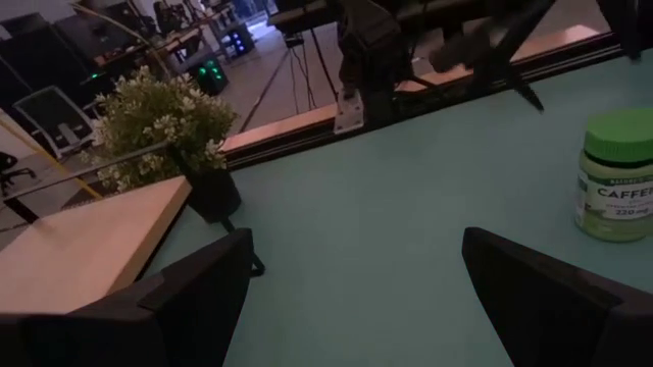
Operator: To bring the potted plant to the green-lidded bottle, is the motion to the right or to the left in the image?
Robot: Right
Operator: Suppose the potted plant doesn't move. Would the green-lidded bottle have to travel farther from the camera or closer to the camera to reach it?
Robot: Farther
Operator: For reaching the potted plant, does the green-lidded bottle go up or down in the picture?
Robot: Up
